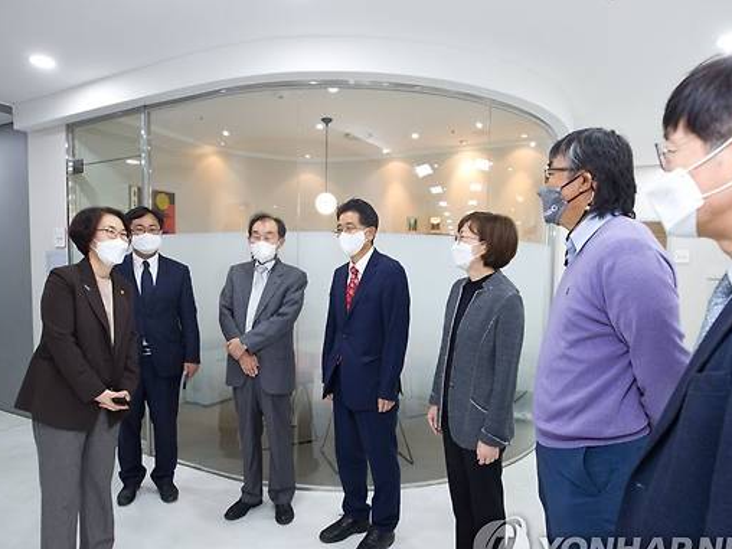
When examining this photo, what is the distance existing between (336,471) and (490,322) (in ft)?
6.36

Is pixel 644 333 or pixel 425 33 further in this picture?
pixel 425 33

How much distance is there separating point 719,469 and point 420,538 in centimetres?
234

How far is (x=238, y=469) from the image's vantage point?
3.42 m

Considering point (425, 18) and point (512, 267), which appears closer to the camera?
point (425, 18)

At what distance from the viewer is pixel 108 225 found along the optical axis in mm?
2197

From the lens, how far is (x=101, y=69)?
143 inches

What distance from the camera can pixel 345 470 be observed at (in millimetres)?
2642

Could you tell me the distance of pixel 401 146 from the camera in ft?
11.6

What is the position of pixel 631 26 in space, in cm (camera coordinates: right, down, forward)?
(165, -154, 316)

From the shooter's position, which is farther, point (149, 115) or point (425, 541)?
point (149, 115)

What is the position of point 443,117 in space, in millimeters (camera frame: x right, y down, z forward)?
(548, -1124, 3562)

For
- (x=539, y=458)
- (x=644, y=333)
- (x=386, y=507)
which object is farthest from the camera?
(x=386, y=507)

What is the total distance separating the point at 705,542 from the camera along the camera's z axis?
0.66m

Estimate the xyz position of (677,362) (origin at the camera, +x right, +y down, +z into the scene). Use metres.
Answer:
(0.80, 0.23, 1.28)

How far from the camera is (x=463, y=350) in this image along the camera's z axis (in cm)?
210

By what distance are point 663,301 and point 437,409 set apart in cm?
121

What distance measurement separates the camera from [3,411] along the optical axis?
463cm

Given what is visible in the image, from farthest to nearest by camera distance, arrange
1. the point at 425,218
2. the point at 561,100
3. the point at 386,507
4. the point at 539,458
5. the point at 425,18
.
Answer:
the point at 561,100 > the point at 425,218 > the point at 425,18 > the point at 386,507 > the point at 539,458

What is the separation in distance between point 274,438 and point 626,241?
221 centimetres

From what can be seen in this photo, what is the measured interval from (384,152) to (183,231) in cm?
164

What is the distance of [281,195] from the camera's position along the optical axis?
11.4ft

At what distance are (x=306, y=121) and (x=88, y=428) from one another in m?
2.36
